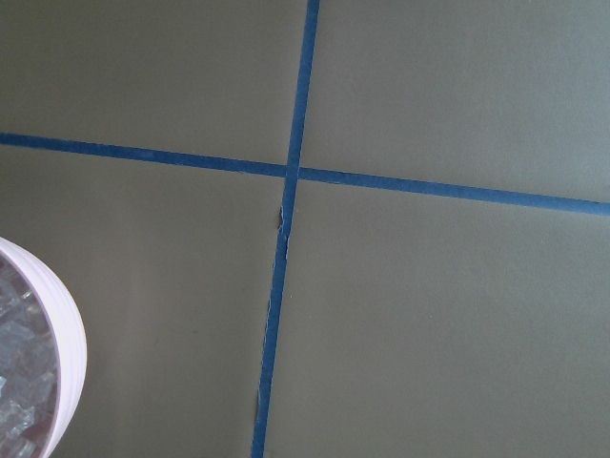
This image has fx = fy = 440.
In this image, the depth of the spot at (462, 405) is roughly 35.7 cm.
In this image, the depth of the spot at (295, 402) is roughly 36.0 cm.
In this image, the depth of the spot at (3, 218) is roughly 36.8 cm.
In this image, the depth of the spot at (67, 316) is roughly 28.5 cm.
In this image, the depth of the spot at (386, 325) is roughly 36.0 cm.
In this image, the depth of the spot at (230, 151) is roughly 36.6 cm.
The spot at (3, 218) and the spot at (67, 316) sit about 14.4 cm from each other.
The distance separating the spot at (462, 405) and the spot at (295, 402) is roughly 13.5 cm.
